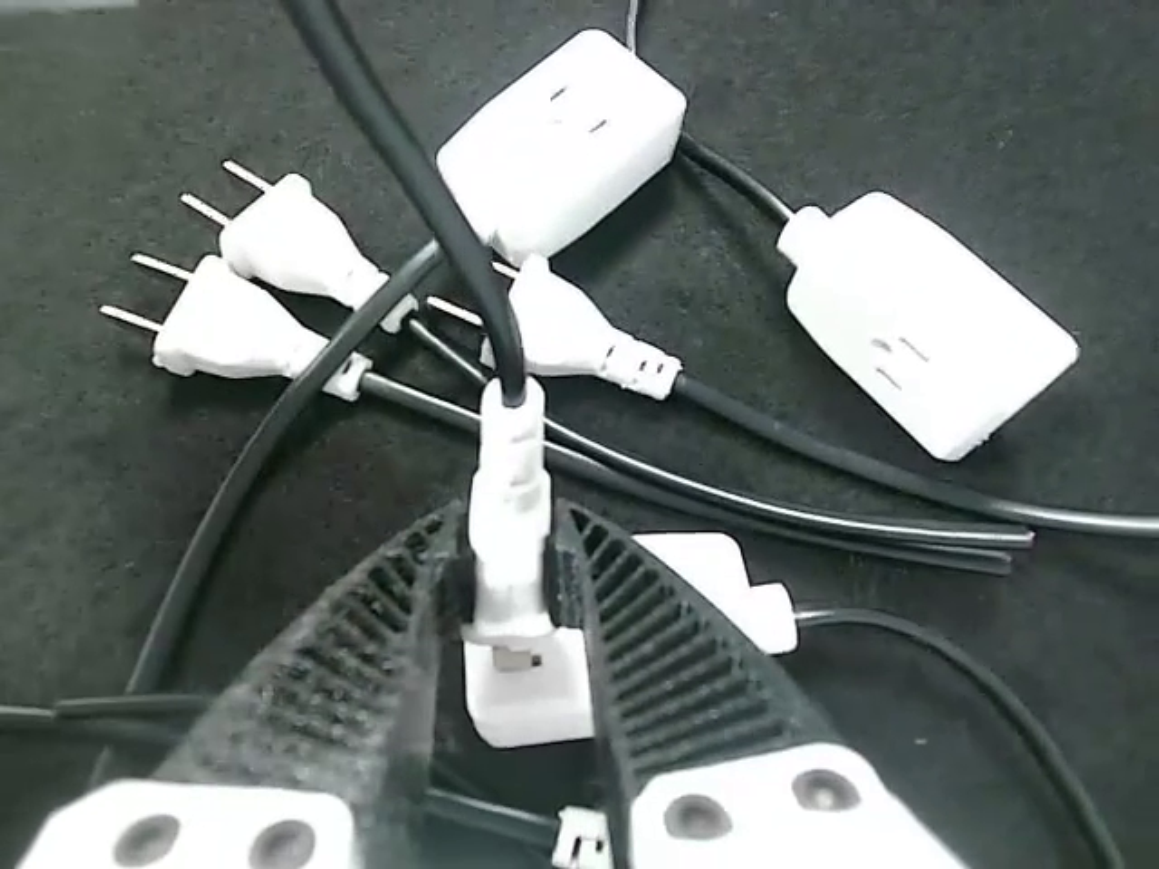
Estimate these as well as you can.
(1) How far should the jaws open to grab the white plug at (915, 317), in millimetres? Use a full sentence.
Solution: A grasp on the white plug at (915, 317) requires a jaw opening of about 31 millimetres.
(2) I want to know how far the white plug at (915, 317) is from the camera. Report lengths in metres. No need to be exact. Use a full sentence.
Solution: The depth of the white plug at (915, 317) is 0.15 metres.
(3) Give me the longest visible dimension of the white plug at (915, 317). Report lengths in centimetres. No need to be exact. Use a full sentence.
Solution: From one end to the other, the white plug at (915, 317) is roughly 6 centimetres.
